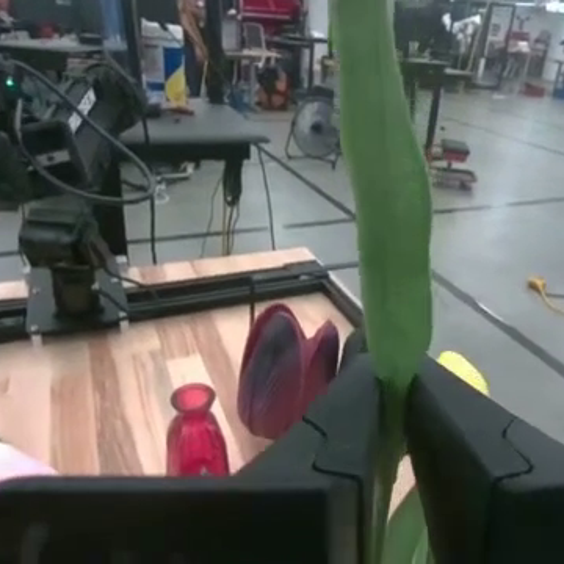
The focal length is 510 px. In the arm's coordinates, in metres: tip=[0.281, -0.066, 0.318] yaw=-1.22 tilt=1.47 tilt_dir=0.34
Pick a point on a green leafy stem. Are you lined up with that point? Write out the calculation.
Green leafy stem: at (384, 364)
Spot straight below the gripper: (390, 371)
Gap right in the image ≈ -0.003 m
Gap up in the image ≈ -0.009 m
Image right, in the arm's axes = (cos(yaw), sin(yaw)) = (cos(-1.22), sin(-1.22)) = (0.344, -0.939)
Image up, in the arm's axes = (-sin(yaw), cos(yaw)) = (0.939, 0.344)
Move = gap right × image right + gap up × image up = -0.003 × (0.344, -0.939) + (-0.009) × (0.939, 0.344) = (-0.009, 0.000) m
New position = tip + move = (0.281, -0.066) + (-0.009, 0.000) = (0.272, -0.066) m
Distance to move = √((-0.009)² + 0.000²) = 0.009 m
Lined up (within 0.02 m)? 0.009 < 0.02, so yes
